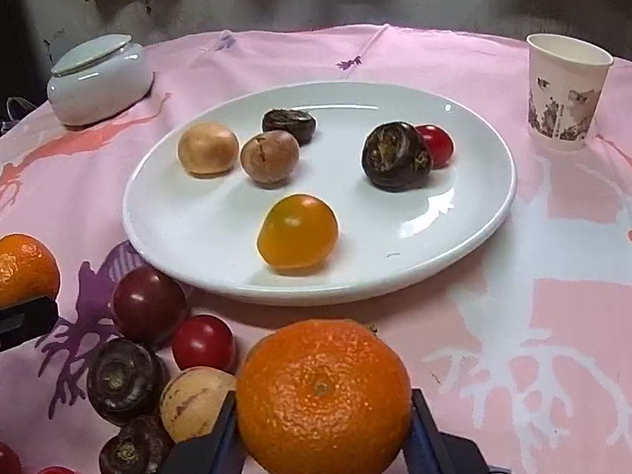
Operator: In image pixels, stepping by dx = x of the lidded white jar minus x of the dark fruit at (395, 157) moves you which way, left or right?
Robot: left
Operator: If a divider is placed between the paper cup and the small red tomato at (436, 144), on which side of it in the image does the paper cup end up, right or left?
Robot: right
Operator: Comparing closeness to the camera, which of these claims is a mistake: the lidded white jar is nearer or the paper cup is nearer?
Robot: the lidded white jar is nearer
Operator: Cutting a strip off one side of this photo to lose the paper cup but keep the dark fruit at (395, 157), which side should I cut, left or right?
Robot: right
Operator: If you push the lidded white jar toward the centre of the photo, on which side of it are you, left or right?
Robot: left
